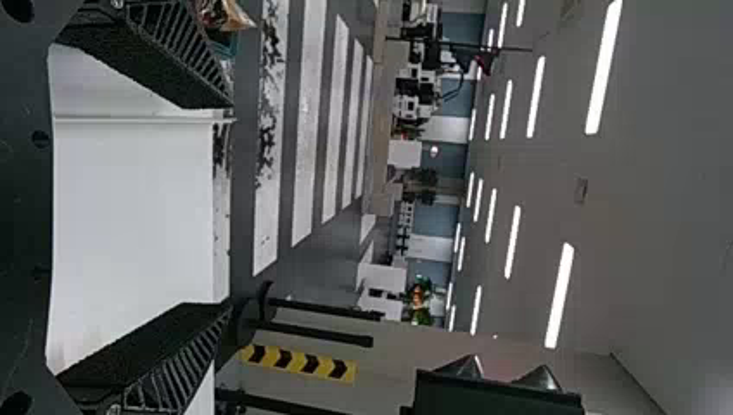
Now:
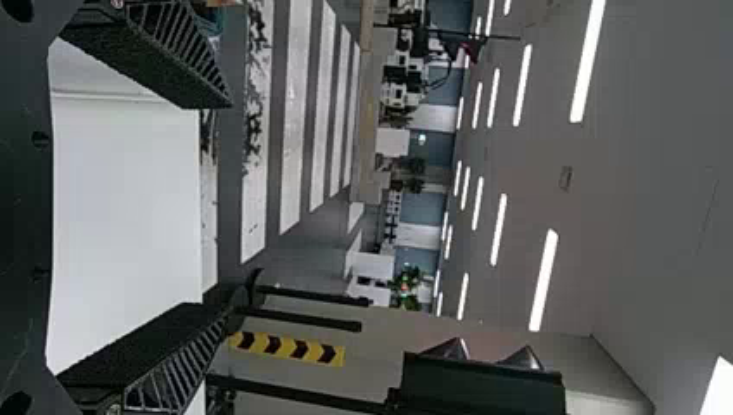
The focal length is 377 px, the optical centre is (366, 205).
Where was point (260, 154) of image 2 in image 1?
[272, 167]
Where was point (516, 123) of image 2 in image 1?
[529, 135]
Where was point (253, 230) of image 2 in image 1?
[265, 243]
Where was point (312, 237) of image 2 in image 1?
[323, 249]
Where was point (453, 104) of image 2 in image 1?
[466, 116]
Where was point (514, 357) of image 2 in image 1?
[530, 376]
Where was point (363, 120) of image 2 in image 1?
[376, 131]
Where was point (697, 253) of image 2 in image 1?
[724, 270]
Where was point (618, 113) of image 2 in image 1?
[635, 124]
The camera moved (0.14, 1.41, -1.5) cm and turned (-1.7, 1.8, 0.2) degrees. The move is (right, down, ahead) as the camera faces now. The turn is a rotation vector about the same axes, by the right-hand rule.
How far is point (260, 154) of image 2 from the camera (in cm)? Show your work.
Match in image 1: (272, 167)
Lens distortion: small
Without the rotation = (272, 167) rotated by (1.7, -1.8, -0.2) degrees = (259, 156)
Parallax in y = 156 − 154 = 2 px, too small to triangulate
Estimated depth ≈ 273.1 cm
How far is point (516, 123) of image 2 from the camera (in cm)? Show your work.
Match in image 1: (529, 135)
Lens distortion: small
Without the rotation = (529, 135) rotated by (1.7, -1.8, -0.2) degrees = (516, 124)
Parallax in y = 124 − 123 = 1 px, too small to triangulate
Estimated depth ≈ 618.6 cm
